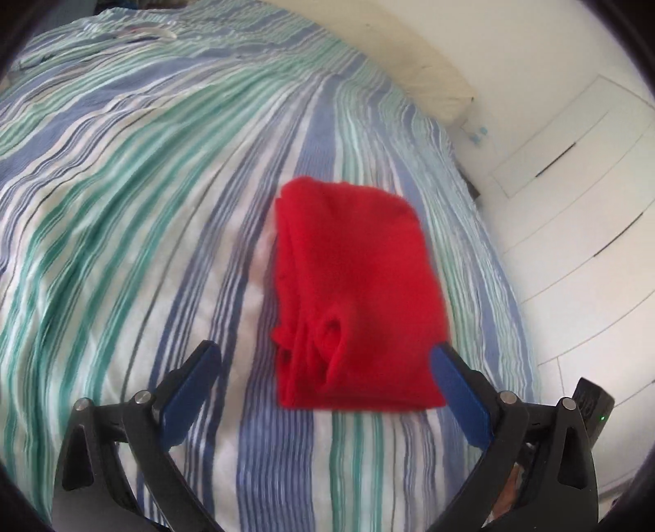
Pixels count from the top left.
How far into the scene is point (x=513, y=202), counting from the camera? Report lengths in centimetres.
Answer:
Depth: 141.6 cm.
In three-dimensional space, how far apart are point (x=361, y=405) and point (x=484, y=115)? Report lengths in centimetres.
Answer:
That's roughly 209.0 cm.
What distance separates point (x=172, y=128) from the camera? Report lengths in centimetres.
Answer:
I'd estimate 20.3 cm.
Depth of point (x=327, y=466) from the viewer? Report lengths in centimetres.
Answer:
Roughly 13.7 cm from the viewpoint.
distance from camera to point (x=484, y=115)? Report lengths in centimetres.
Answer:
Its depth is about 134.6 cm.
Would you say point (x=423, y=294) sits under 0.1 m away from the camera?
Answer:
No
